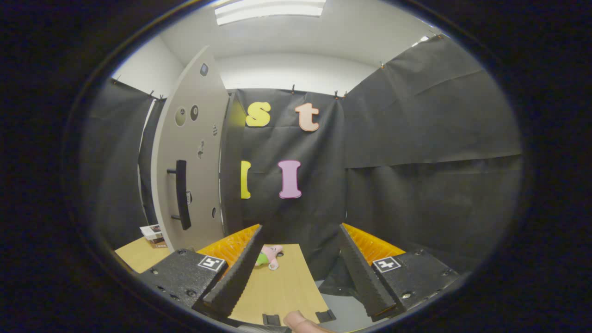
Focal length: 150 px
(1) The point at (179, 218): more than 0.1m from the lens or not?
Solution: yep
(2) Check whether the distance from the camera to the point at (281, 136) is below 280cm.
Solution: yep
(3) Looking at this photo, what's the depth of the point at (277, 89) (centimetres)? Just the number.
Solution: 112.9
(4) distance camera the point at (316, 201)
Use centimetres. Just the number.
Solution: 119.3
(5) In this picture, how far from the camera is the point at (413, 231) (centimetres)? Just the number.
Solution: 51.4
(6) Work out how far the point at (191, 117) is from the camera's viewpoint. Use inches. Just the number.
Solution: 11.1
